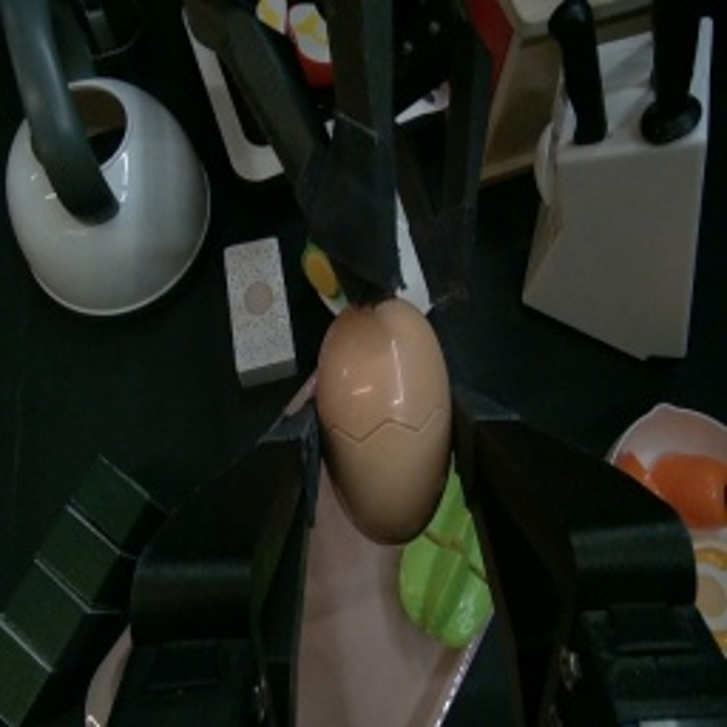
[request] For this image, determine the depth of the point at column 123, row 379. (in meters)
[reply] 0.283 m
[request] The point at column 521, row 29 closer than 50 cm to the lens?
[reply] Yep
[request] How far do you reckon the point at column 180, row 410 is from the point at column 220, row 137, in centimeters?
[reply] 16.6 cm
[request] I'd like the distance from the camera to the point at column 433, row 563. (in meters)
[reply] 0.228 m
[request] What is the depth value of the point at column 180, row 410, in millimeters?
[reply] 279 mm
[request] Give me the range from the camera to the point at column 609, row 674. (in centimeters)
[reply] 6.6 cm
